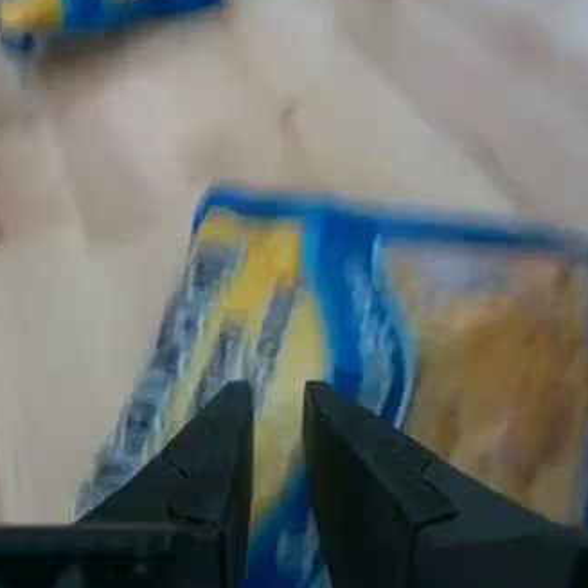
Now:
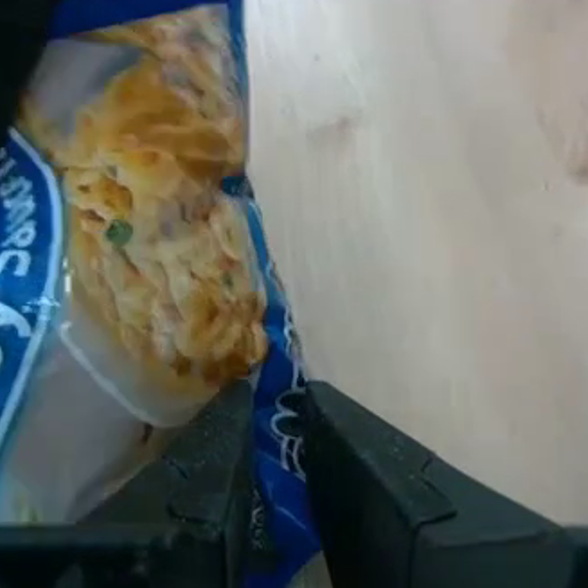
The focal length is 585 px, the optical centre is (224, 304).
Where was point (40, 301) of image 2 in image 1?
out of view
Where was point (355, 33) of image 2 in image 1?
[115, 336]
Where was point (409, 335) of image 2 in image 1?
out of view
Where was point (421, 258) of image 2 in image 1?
out of view
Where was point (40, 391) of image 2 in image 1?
out of view
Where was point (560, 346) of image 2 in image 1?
out of view
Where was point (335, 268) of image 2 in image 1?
out of view
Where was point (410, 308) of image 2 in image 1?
out of view
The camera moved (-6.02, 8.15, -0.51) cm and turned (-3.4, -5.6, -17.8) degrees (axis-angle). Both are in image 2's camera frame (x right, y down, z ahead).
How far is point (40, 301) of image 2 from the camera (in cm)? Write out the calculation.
In image 1: out of view, so can't triangulate
Depth by eye ≈ 8.2 cm
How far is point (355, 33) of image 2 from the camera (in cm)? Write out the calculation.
In image 1: (115, 336)
Lens distortion: small
With the camera's turn undone = (115, 336) rotated by (3.4, 5.6, 17.8) degrees = (173, 276)
Shift in y = 276 − 33 = 243 px
Pixels from centre = 276 − 304 = -28 px
Depth = (focal length × move down − pixels from centre × move ahead) ÷ shift = (585 × 8.15 − (-28) × (-0.51)) ÷ 243 = (4767.75 − 14.28) ÷ 243 = 4753.47 ÷ 243 = 19.6 cm
